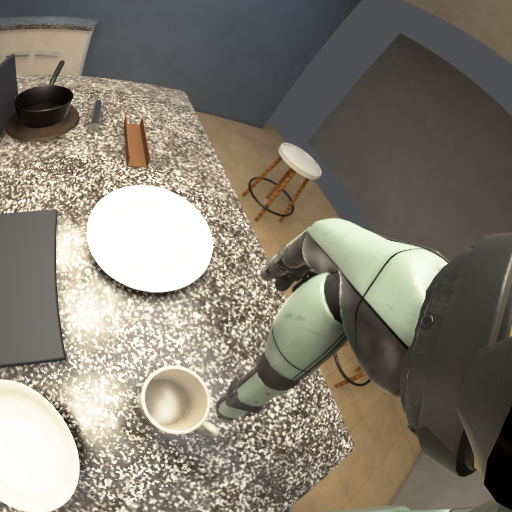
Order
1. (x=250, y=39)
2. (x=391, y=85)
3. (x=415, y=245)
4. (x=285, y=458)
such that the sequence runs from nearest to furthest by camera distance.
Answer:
(x=415, y=245)
(x=285, y=458)
(x=250, y=39)
(x=391, y=85)

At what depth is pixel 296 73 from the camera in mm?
2955

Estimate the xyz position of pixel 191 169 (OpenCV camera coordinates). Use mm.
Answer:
(-180, -241, 659)

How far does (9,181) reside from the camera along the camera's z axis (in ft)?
1.099

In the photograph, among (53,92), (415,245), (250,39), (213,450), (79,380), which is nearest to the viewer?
(415,245)

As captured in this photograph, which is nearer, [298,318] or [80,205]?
[298,318]

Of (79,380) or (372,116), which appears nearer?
(79,380)

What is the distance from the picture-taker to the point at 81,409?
246mm

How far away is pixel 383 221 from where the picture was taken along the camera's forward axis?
3.609m

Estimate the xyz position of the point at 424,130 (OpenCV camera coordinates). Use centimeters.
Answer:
(251.9, -187.6, 284.5)

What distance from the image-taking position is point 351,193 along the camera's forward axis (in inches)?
157.98

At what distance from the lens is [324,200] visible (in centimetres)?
334.2

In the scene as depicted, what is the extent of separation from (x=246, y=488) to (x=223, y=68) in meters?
3.581

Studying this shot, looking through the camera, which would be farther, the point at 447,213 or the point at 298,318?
the point at 447,213

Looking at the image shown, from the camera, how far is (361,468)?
1323 millimetres

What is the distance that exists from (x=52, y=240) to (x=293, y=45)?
3632mm

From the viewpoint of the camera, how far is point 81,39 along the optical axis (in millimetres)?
1179

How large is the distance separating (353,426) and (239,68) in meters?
4.016

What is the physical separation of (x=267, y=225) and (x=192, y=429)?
2152 mm

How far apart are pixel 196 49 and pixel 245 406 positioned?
10.829ft

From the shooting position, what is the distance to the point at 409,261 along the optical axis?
62mm

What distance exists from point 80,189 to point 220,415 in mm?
524

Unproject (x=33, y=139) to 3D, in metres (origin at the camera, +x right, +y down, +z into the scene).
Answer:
(-0.558, -0.292, 0.406)
